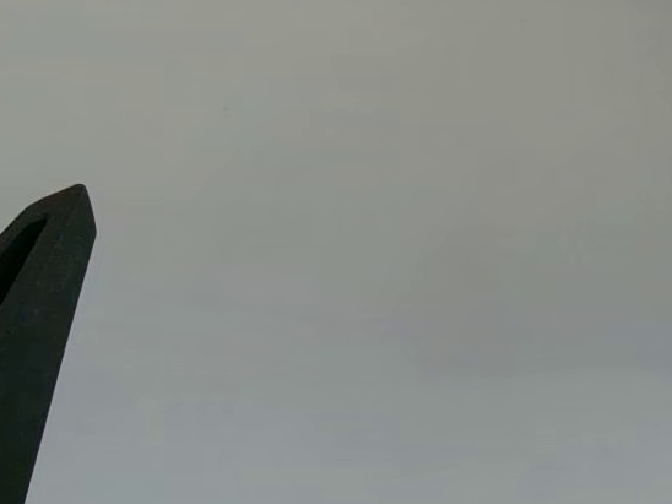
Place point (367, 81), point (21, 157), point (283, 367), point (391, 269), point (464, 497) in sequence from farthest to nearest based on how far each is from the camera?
1. point (367, 81)
2. point (21, 157)
3. point (391, 269)
4. point (283, 367)
5. point (464, 497)

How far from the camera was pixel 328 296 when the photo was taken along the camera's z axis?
1.390 ft

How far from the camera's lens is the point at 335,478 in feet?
1.134

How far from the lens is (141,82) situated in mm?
569

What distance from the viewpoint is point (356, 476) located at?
0.347 m

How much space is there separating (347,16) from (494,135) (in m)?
0.187

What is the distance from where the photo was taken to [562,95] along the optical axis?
568mm

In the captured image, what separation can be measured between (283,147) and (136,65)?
0.151 m

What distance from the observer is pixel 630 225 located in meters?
0.470

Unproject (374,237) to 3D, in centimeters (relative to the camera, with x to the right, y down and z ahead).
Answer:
(2.2, -0.9, 45.8)

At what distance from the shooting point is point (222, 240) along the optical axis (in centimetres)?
45.1

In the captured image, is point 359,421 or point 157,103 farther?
point 157,103

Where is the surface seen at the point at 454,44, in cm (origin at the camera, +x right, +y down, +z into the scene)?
(9.2, -16.1, 61.5)

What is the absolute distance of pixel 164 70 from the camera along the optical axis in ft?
1.903

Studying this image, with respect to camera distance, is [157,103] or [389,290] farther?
[157,103]

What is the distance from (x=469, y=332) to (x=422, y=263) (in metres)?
0.054

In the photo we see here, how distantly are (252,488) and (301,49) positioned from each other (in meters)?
0.368

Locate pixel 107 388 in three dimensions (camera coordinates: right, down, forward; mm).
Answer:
(-109, 65, 377)

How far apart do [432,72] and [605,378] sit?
0.927 ft

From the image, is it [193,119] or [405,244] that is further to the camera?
[193,119]

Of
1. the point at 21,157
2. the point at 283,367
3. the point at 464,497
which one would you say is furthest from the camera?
the point at 21,157

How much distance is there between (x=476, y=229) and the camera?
46.3 cm
